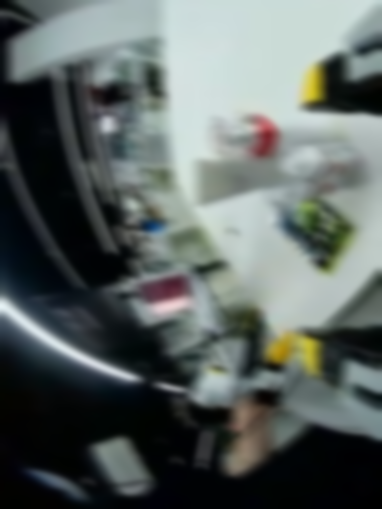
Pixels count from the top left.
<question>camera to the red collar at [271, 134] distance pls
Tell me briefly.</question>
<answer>0.14 meters from the camera.</answer>
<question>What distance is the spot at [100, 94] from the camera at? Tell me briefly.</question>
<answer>The depth is 2.93 meters.</answer>
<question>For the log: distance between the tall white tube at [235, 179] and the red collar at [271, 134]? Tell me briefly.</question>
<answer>0.06 meters</answer>
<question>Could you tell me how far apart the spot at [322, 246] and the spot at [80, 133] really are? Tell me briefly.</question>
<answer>It comes to 6.16 meters.</answer>
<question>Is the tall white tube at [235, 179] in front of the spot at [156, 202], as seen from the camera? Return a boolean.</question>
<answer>True</answer>
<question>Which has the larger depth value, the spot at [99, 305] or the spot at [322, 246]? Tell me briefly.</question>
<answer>The spot at [99, 305].</answer>
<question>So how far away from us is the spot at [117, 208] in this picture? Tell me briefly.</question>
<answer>Somewhere near 5.67 meters.</answer>
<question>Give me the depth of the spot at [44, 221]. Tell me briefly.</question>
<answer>Close to 2.75 meters.</answer>
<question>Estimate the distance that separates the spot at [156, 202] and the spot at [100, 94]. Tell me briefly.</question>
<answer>~2.92 meters</answer>
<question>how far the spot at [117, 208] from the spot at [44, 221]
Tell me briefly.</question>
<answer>My estimate is 3.07 meters.</answer>
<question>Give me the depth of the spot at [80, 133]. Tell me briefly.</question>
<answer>Depth: 4.26 meters.</answer>
